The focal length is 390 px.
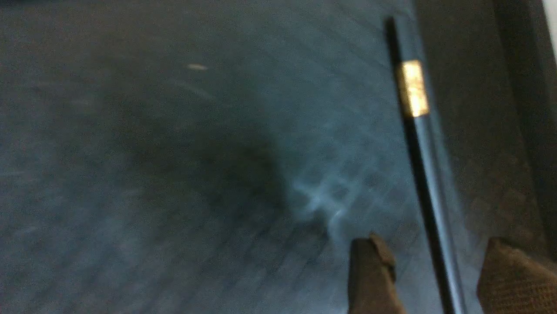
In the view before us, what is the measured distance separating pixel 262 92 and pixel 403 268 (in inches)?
3.86

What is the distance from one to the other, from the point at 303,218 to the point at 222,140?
47 mm

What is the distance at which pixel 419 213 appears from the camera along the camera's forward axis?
17.6 cm

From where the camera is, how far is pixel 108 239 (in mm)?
155

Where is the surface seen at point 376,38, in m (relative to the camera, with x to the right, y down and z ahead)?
(0.040, -0.056, 0.176)

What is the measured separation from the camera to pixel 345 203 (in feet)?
0.56

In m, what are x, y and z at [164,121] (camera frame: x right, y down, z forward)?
(-0.050, -0.017, 0.160)

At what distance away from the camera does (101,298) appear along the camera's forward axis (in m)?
0.15

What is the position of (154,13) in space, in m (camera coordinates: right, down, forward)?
(-0.054, -0.061, 0.161)

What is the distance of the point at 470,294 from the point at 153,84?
0.538ft

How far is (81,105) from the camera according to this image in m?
0.15

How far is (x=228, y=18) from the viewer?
16.6cm

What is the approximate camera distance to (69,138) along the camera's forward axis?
15.4cm

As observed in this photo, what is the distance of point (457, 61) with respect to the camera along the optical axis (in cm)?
18.2

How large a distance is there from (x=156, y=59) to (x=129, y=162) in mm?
43

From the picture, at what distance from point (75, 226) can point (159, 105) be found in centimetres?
5.7

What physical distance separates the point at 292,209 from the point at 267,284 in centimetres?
3.3

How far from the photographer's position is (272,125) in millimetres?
167
